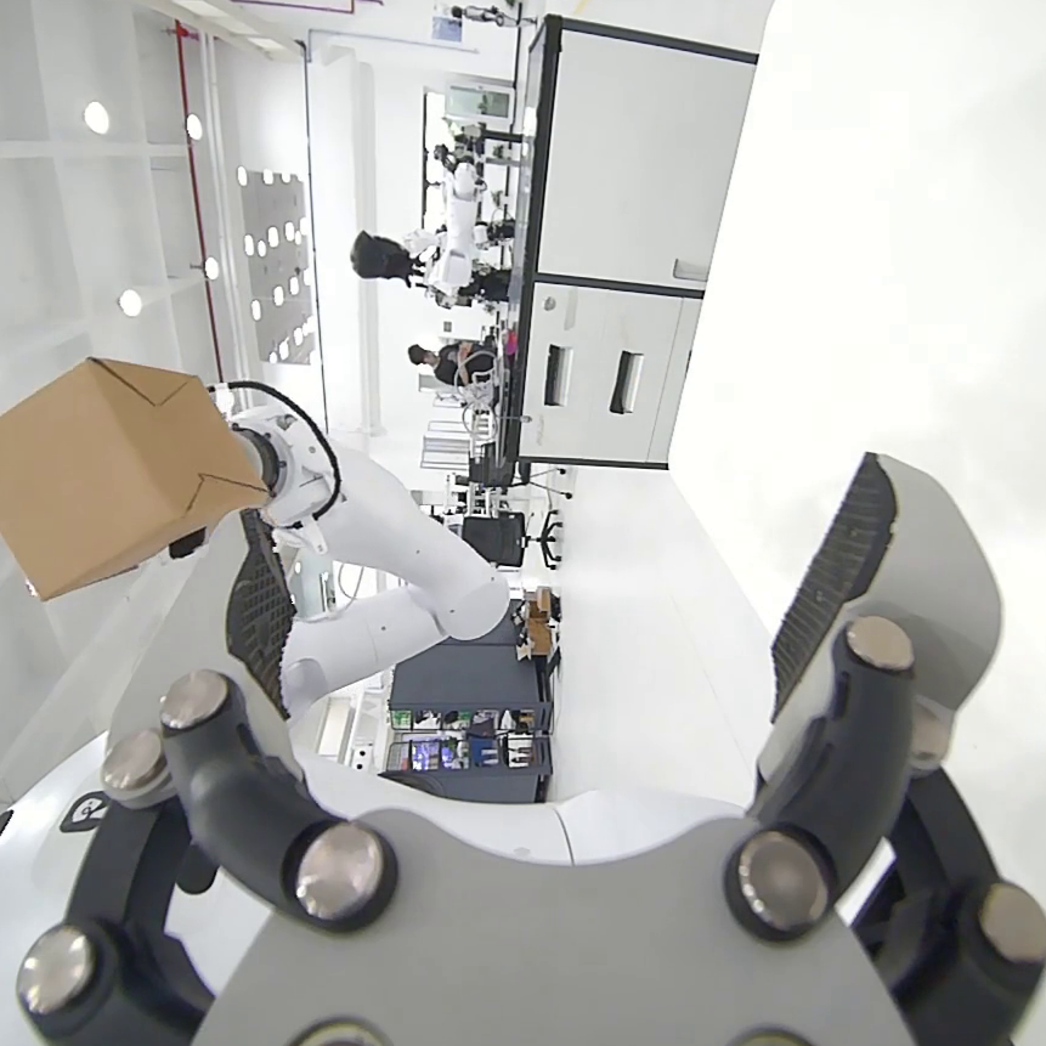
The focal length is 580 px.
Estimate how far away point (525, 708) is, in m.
4.478
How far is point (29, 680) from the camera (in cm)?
481.3
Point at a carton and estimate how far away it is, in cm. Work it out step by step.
Pixel: (101, 473)
Opposite edges: (2, 535), (215, 407)
Size in pixels = √((215 - 2)² + (535 - 407)²) = 249 px
Physical size ≈ 11.0 cm
Distance from the camera = focal length · physical size / size in pixels = 580 · 11.0 / 249 = 25.6 cm
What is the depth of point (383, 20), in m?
6.131
